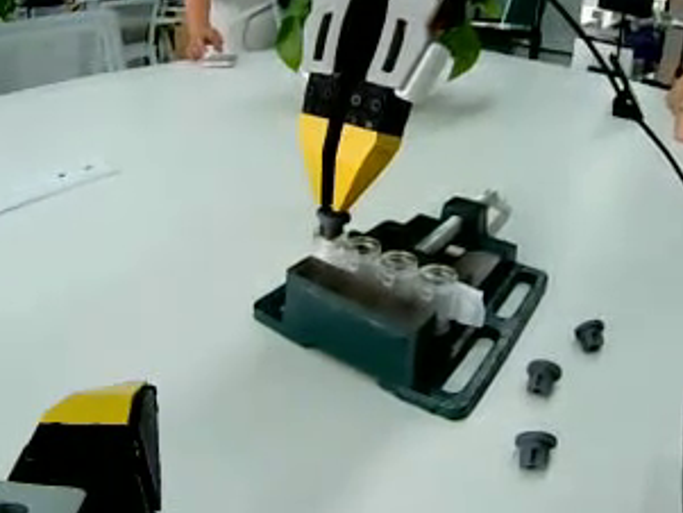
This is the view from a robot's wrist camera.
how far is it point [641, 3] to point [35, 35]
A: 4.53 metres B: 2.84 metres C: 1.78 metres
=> A: 4.53 metres
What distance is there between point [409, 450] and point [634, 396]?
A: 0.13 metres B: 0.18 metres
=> A: 0.13 metres
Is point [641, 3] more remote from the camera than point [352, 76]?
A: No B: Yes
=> B: Yes
